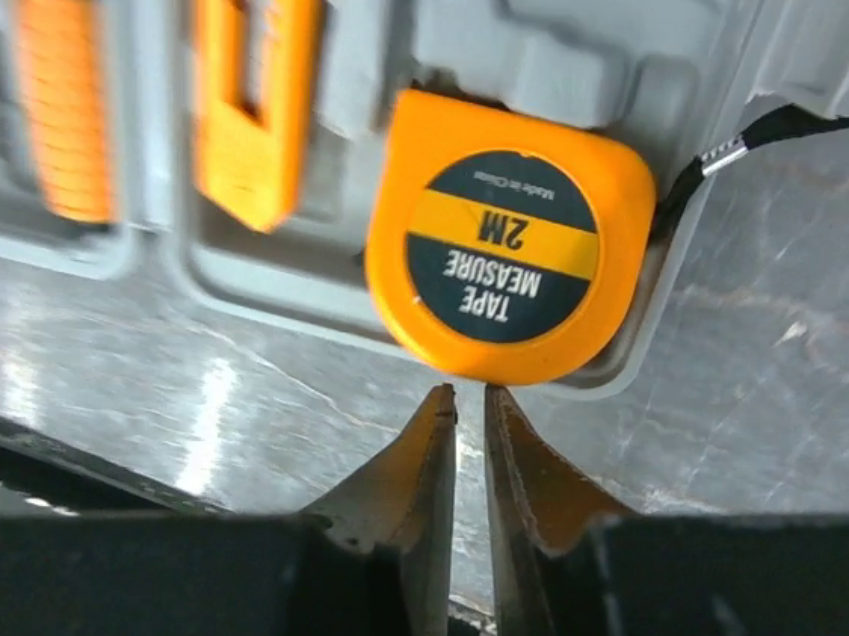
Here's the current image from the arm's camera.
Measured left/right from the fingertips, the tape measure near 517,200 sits 0.9 cm right.
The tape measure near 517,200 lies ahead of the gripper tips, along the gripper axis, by 1.9 cm.
